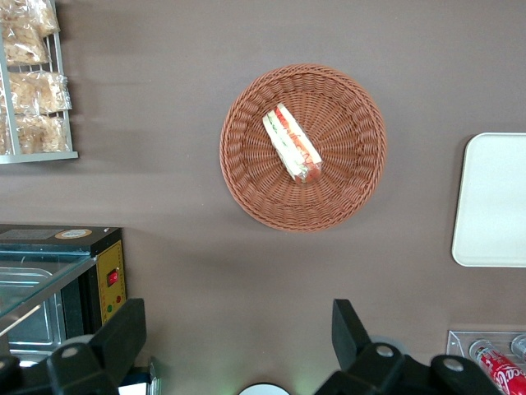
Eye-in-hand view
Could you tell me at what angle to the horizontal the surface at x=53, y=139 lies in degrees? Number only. 8
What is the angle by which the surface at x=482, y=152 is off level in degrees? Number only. 0
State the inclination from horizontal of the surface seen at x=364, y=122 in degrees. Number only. 62
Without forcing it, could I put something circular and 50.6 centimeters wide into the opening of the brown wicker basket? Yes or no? no
